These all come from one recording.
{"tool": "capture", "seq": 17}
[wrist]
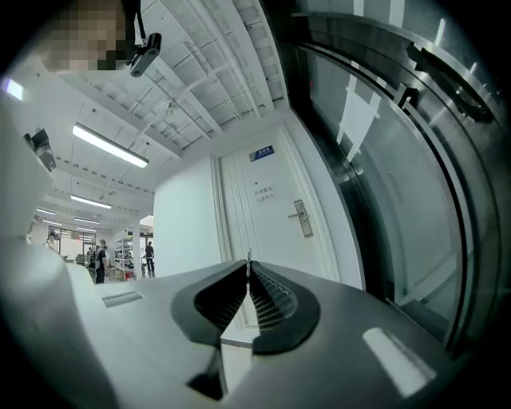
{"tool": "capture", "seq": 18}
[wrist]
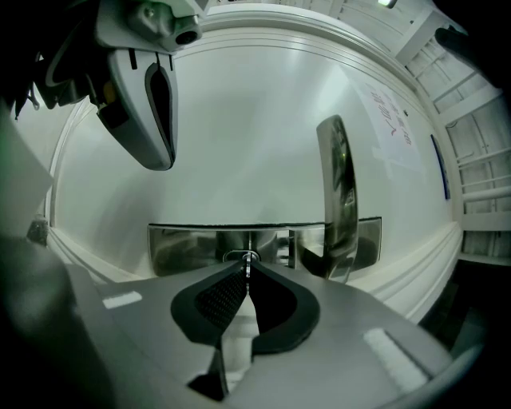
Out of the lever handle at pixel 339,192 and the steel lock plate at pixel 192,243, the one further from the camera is the steel lock plate.
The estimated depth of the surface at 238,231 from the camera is 123mm.
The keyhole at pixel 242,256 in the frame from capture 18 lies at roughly 119mm from the camera.
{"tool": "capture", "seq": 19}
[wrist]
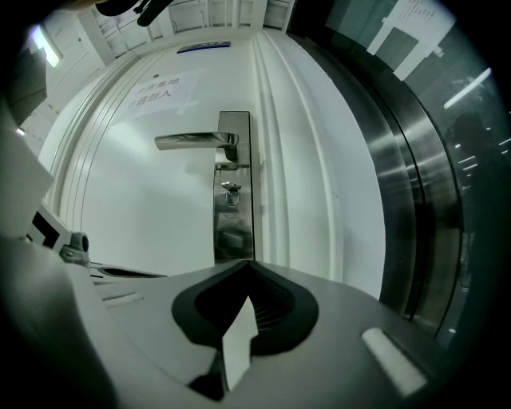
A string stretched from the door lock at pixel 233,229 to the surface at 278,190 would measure 95mm.
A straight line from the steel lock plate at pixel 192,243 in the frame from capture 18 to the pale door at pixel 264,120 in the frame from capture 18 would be 183mm long.
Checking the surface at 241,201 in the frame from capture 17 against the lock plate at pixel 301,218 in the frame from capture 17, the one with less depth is the lock plate at pixel 301,218 in the frame from capture 17.
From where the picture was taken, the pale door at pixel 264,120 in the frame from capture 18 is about 149mm away.
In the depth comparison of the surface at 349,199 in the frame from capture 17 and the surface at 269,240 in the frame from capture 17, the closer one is the surface at 349,199 in the frame from capture 17.
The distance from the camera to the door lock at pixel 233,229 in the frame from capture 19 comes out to 191mm.
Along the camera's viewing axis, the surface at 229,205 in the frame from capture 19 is 196mm out.
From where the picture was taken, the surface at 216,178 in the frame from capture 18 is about 140mm away.
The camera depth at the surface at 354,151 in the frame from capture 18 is 145mm.
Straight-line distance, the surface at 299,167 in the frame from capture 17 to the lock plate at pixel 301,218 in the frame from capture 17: 475mm.
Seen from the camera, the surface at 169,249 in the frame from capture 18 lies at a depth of 122mm.
